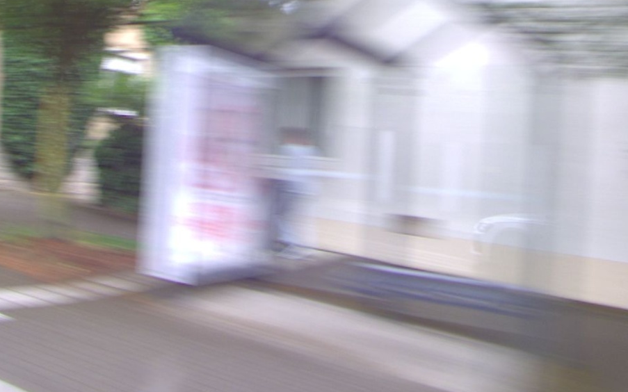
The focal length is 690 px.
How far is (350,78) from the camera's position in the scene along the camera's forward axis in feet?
32.1

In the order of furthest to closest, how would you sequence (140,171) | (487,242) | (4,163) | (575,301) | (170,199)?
(4,163) > (140,171) > (487,242) > (575,301) > (170,199)

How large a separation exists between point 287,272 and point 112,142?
4675 millimetres

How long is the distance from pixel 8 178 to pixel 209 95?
31.0 feet

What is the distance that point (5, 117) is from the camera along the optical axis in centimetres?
1369

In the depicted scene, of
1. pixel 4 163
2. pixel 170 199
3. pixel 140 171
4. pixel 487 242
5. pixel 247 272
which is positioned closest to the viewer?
pixel 170 199

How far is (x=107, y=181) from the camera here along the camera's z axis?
1192cm

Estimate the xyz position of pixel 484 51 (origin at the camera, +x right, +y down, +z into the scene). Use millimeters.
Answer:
(2186, -1801, 8834)

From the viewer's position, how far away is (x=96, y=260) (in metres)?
7.42

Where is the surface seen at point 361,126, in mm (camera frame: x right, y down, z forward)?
(653, -954, 9685)

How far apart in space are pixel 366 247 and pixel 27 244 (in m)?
4.42

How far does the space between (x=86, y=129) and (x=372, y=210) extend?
27.9 ft

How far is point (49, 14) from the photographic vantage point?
7490 mm

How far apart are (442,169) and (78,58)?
4738 millimetres

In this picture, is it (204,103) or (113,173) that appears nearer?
(204,103)

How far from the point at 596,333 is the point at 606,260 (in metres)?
1.60

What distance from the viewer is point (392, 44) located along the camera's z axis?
9.47 metres

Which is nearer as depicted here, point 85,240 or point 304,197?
point 85,240

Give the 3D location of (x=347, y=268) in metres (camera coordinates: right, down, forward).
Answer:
(0.42, 0.90, 8.96)

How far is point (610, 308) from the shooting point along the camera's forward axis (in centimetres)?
805

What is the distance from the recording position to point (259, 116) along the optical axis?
6.95 metres

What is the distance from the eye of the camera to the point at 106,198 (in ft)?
39.6

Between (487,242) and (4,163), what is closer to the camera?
(487,242)
